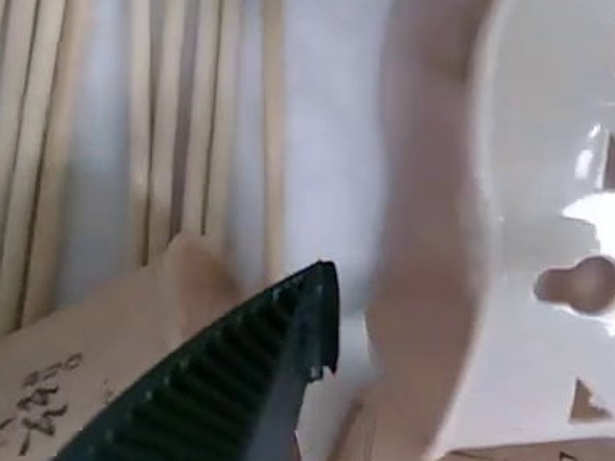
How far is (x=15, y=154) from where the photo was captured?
191 millimetres

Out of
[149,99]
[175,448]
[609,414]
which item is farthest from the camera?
[149,99]

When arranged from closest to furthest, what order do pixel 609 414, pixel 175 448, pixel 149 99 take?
pixel 175 448 < pixel 609 414 < pixel 149 99

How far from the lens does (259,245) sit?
20.7 centimetres

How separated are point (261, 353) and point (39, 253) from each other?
0.343 ft

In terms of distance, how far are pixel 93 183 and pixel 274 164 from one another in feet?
0.16

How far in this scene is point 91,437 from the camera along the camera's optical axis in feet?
0.30

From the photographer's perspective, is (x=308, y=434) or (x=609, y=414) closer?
(x=609, y=414)

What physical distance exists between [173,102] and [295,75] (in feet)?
0.11

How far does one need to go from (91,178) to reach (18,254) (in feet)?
0.09

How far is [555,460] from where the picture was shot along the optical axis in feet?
0.59

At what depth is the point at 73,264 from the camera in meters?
0.20

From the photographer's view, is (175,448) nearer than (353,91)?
Yes

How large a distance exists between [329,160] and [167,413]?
0.12 m

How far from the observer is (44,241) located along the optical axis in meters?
0.20

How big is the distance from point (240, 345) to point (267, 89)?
0.330 feet

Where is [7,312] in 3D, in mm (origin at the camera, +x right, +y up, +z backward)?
(-77, -21, -199)

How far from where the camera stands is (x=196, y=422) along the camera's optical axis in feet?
0.32

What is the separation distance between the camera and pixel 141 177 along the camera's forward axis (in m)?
0.20

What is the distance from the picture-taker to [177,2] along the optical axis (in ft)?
0.63

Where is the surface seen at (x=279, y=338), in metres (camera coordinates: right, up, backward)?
(-0.004, -0.017, -0.117)

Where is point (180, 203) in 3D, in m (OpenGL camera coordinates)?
(-0.034, 0.008, -0.202)

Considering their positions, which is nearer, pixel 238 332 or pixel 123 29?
pixel 238 332
